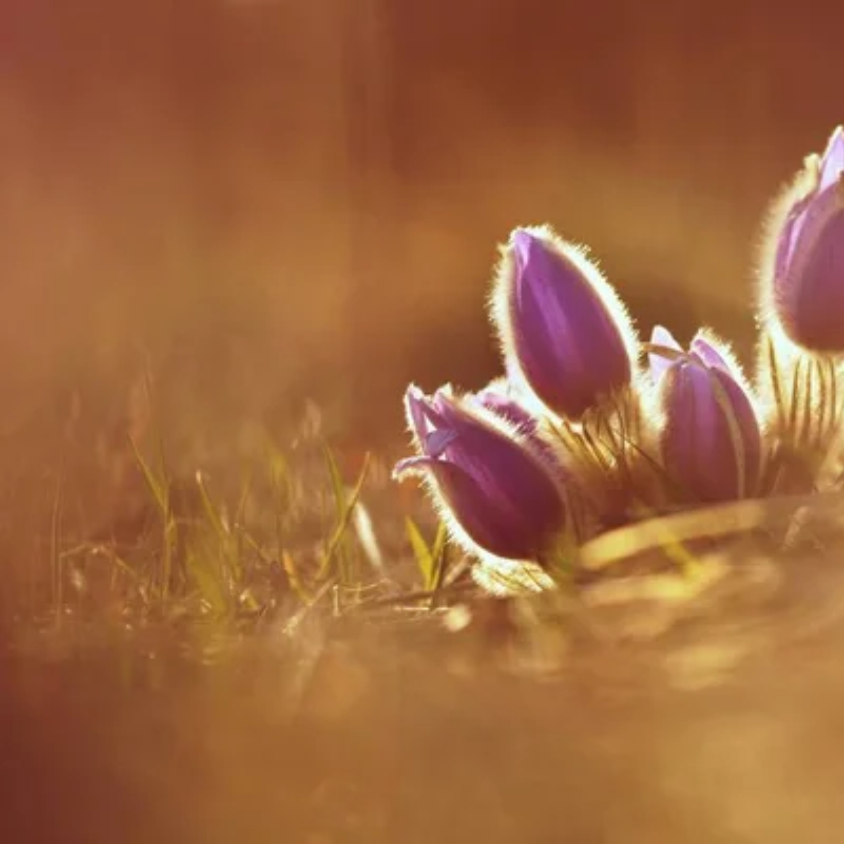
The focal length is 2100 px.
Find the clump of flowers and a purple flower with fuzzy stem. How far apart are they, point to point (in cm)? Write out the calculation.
Clump of flowers: pixel (661, 391), depth: about 35.0 cm
Purple flower with fuzzy stem: pixel (832, 252), depth: about 35.3 cm
Gap across the image: about 3.7 cm
Depth gap = 35.3 - 35.0 = 0.3 cm
Straight-line distance = sqrt(gap across the image^2 + depth gap^2) = sqrt(3.7^2 + 0.3^2) = 3.7 cm
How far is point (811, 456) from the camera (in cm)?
36.6
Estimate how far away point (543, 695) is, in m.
0.289
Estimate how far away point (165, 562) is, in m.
0.387
